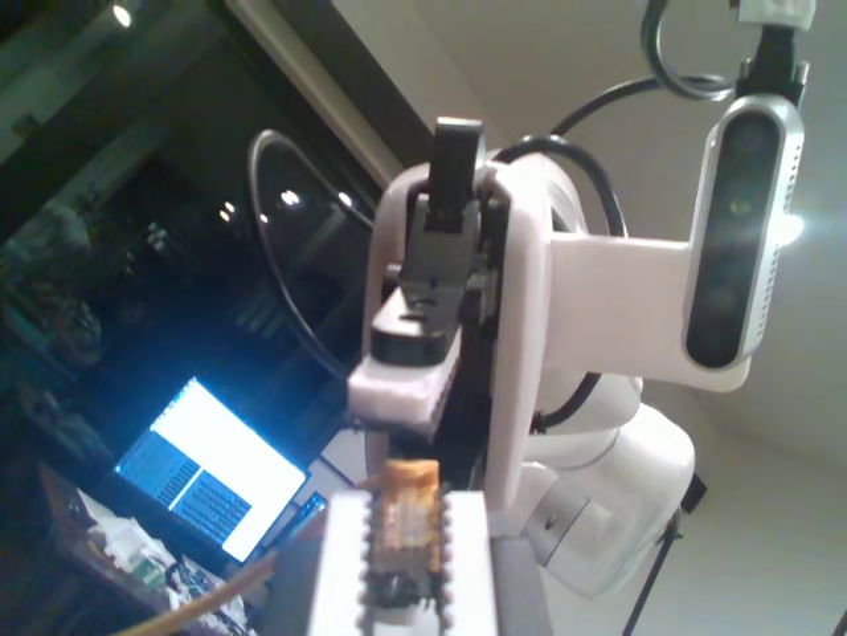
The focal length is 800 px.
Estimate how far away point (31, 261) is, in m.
2.83
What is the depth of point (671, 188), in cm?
233.0
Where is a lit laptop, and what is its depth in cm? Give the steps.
Position in the image: (211, 478)
Opposite edges: (153, 424), (276, 518)
Apparent span = √((276 − 153)² + (518 − 424)²) = 155 px
True span ≈ 39.4 cm
Depth = focal length × true span / apparent span = 800 × 39.4 / 155 = 203.4 cm
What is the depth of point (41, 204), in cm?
275.9
